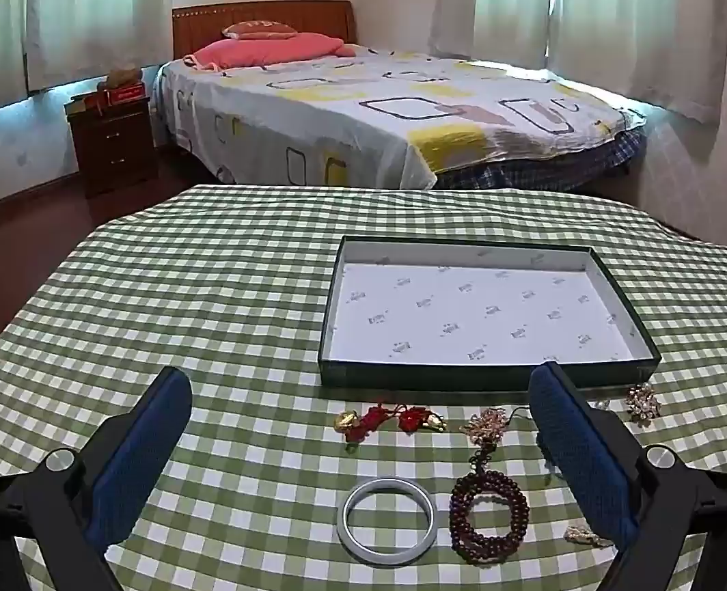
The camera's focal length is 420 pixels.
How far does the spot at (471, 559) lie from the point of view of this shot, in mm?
234 millimetres
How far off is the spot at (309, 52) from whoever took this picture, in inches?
80 inches
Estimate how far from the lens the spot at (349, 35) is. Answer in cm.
265 centimetres
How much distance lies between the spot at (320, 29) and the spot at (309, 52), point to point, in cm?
67 centimetres
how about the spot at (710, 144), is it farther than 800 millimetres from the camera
Yes
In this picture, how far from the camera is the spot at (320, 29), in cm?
249 centimetres
